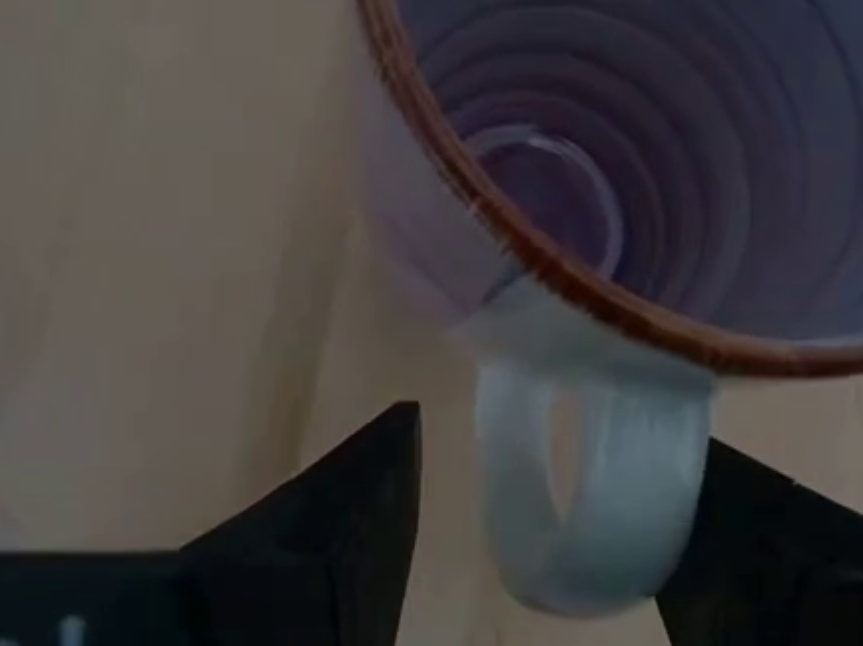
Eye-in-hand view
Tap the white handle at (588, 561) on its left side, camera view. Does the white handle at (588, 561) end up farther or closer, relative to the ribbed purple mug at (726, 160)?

closer

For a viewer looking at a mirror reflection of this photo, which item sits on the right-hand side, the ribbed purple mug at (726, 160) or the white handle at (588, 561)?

the white handle

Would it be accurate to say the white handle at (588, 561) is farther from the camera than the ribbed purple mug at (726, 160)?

no

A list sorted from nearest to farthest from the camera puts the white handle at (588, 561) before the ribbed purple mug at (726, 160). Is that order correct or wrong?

correct

